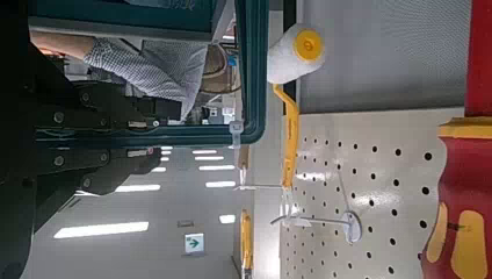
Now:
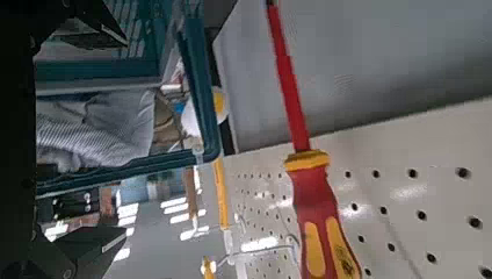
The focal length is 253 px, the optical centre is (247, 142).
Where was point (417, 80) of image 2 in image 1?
out of view
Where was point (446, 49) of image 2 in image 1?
out of view
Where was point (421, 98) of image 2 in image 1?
out of view
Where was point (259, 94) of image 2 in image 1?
[344, 52]
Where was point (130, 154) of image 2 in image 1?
[179, 95]
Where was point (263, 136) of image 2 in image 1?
[336, 101]
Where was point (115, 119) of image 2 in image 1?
[169, 57]
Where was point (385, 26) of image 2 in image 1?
out of view
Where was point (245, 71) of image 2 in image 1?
[331, 23]
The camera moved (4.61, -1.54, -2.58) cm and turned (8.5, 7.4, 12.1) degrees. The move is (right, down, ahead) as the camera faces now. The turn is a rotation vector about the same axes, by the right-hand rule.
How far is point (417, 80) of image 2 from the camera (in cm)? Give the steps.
Same point in image 1: out of view, so can't triangulate
Depth by eye ≈ 18.6 cm
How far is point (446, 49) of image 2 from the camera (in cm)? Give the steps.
Same point in image 1: out of view, so can't triangulate
Depth by eye ≈ 16.7 cm
